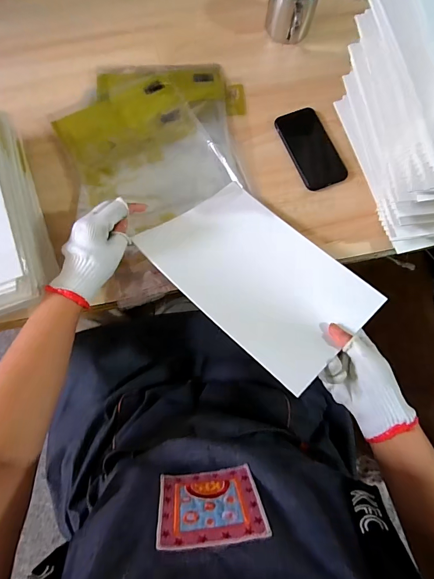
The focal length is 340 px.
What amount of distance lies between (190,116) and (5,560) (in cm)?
61.4

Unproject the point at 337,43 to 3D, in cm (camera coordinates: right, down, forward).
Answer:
(22.2, -45.4, 60.3)

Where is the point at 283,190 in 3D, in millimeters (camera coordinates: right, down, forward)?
(109, -165, 554)

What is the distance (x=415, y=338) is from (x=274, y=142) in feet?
2.254

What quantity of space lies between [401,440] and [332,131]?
482 mm

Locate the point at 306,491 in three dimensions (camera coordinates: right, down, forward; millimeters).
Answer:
(74, 168, 292)

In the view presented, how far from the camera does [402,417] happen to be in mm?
380

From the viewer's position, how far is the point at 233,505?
0.908ft

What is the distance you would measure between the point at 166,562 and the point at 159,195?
0.471 m

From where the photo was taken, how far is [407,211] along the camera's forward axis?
0.438 meters

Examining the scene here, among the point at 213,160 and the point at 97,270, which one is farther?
the point at 213,160

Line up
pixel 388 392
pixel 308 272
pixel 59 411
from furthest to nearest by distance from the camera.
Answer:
pixel 59 411 > pixel 308 272 > pixel 388 392

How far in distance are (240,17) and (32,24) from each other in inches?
16.00

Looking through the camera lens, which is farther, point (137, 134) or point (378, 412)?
point (137, 134)

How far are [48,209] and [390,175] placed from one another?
50.6 centimetres

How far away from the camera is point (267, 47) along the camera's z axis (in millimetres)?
625

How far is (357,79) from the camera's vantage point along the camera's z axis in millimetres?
501

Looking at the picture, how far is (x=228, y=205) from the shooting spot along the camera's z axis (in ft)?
1.728

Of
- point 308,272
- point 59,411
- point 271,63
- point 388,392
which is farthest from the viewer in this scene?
point 271,63

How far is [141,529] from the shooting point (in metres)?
0.254

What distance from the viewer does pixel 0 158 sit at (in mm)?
431

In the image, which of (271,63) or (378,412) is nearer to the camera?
(378,412)

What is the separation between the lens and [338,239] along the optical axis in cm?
54.7
